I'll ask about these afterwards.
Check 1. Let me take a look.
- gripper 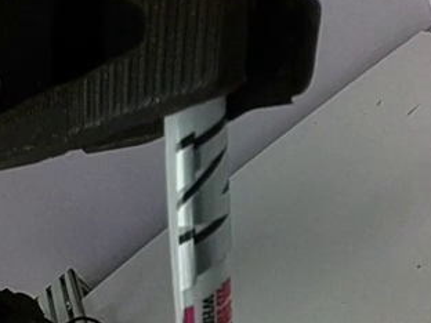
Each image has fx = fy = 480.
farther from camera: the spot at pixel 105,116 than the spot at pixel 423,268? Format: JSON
{"estimate": false}
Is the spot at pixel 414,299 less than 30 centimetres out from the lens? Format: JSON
{"estimate": false}
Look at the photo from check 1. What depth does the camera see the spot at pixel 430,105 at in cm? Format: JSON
{"estimate_cm": 58.5}
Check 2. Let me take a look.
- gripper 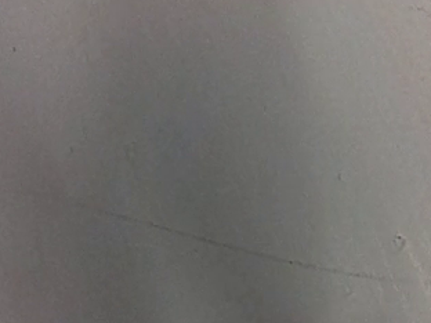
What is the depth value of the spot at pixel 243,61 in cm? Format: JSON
{"estimate_cm": 9.7}
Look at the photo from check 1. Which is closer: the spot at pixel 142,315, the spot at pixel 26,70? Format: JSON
{"estimate": "spot at pixel 26,70"}
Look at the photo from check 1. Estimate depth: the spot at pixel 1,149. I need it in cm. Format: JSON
{"estimate_cm": 9.2}
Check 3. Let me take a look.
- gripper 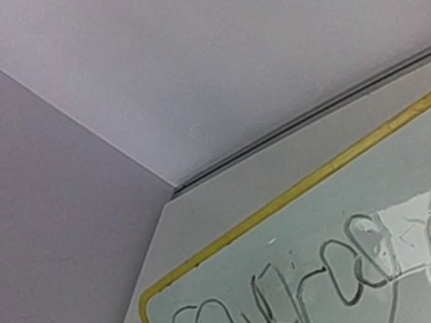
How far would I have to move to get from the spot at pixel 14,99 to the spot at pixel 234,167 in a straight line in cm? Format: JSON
{"estimate_cm": 43.0}
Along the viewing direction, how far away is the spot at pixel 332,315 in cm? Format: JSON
{"estimate_cm": 22.3}
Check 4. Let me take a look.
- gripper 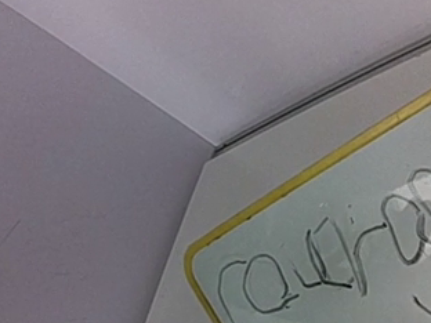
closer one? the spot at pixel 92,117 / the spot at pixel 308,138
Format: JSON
{"estimate": "spot at pixel 308,138"}
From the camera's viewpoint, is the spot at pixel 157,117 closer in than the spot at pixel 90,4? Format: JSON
{"estimate": false}
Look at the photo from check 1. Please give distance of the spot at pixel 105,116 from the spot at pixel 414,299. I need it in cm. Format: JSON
{"estimate_cm": 38.3}
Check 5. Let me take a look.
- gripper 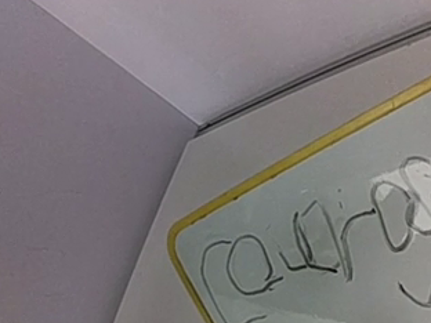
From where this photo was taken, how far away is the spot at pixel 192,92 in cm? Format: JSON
{"estimate_cm": 88.6}
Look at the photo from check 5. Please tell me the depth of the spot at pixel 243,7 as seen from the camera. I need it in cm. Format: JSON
{"estimate_cm": 67.5}
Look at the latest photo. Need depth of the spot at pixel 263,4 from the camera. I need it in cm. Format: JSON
{"estimate_cm": 65.7}
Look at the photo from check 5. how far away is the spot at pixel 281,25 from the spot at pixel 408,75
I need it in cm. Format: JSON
{"estimate_cm": 23.4}
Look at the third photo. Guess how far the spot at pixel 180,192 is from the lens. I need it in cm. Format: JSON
{"estimate_cm": 93.2}
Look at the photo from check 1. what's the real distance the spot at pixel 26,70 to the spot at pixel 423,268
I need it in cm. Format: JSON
{"estimate_cm": 39.9}
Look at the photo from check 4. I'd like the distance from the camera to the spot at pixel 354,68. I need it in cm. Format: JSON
{"estimate_cm": 67.4}
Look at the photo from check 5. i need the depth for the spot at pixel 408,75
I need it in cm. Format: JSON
{"estimate_cm": 50.4}
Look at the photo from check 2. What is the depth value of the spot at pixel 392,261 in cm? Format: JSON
{"estimate_cm": 9.2}
